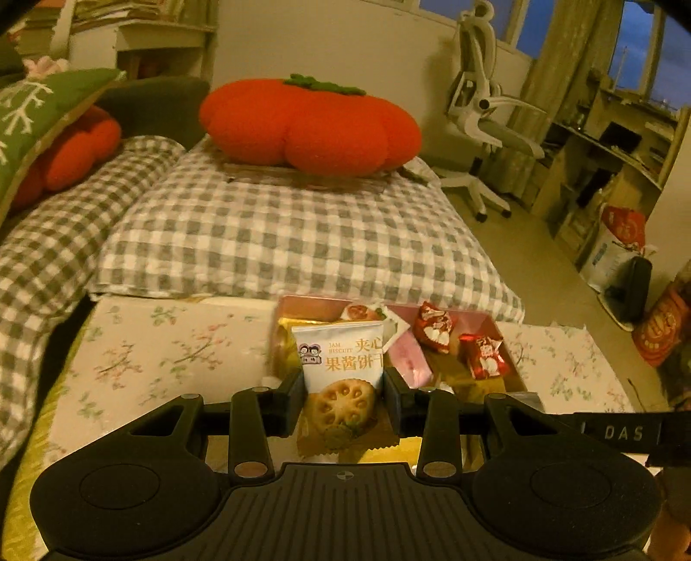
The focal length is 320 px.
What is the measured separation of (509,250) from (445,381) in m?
1.393

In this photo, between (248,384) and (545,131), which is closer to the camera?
(248,384)

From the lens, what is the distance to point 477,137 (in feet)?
4.281

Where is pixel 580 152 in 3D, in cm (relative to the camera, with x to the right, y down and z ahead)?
(160.7, -100.3, 161.6)

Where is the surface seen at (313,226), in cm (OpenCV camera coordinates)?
(-4.0, -8.7, 38.1)

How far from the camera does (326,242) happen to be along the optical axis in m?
0.375

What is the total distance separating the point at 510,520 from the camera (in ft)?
0.138

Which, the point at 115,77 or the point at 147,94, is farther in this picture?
the point at 147,94

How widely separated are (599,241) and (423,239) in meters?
1.530

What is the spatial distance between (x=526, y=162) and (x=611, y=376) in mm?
1942

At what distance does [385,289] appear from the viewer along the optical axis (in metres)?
0.388

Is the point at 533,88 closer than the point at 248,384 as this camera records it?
No

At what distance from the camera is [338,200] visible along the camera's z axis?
1.448ft

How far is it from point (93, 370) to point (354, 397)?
28.0 centimetres

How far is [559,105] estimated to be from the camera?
5.095ft

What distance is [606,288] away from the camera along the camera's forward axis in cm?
131.3

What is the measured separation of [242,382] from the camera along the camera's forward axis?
0.288 metres
